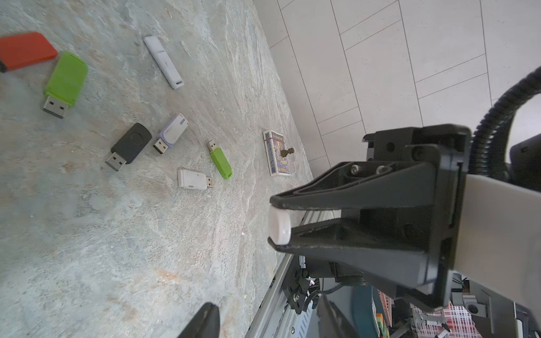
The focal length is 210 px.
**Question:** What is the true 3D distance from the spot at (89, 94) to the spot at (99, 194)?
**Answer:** Best guess: 8.3cm.

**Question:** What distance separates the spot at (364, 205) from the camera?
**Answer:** 10.9cm from the camera.

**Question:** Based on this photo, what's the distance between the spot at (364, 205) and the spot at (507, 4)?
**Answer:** That's roughly 63.3cm.

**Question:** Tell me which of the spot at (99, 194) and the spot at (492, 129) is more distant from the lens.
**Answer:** That's the spot at (99, 194).

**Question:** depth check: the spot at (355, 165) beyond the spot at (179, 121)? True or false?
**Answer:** False

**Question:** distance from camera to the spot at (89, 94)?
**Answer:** Close to 19.0cm.

